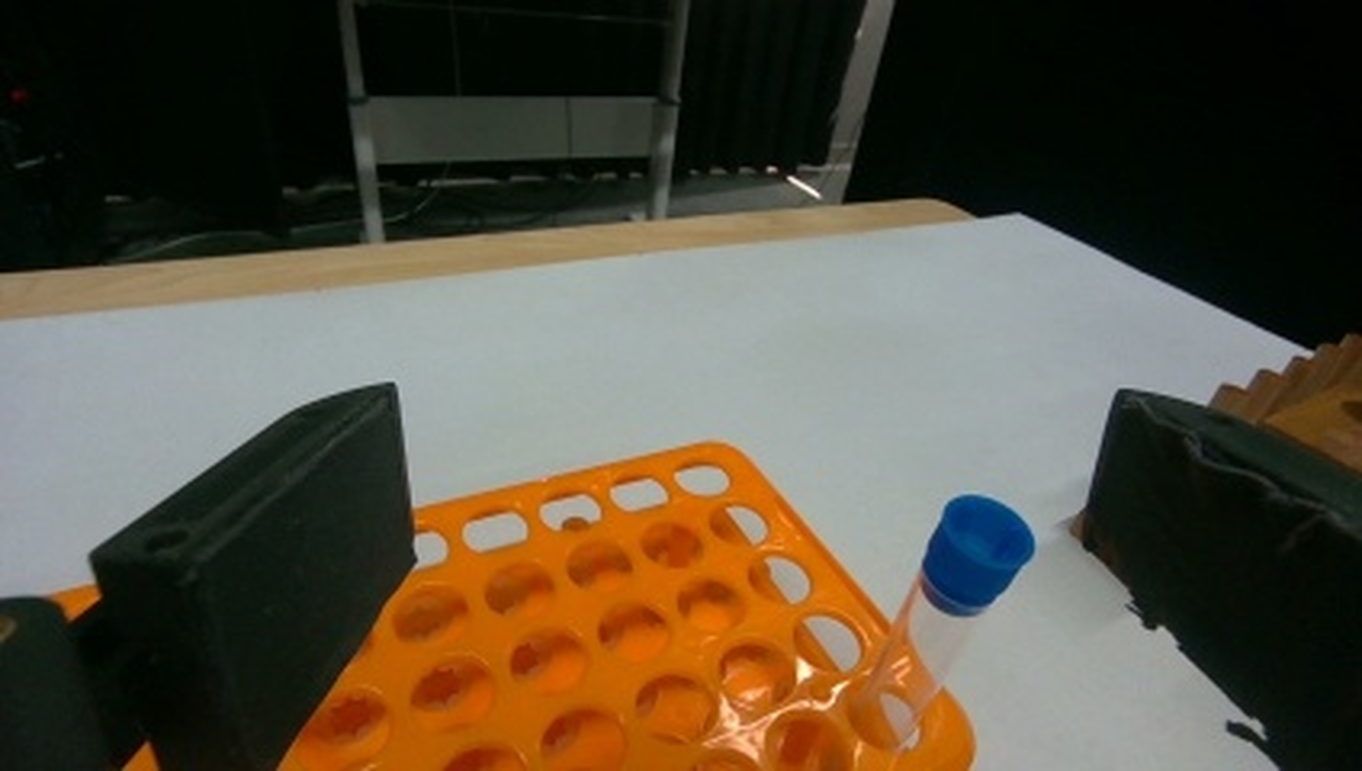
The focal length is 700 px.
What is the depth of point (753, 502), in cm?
22.1
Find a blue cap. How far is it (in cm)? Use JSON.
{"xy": [981, 547], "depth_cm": 12.5}
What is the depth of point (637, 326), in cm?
39.7
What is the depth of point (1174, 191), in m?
1.010
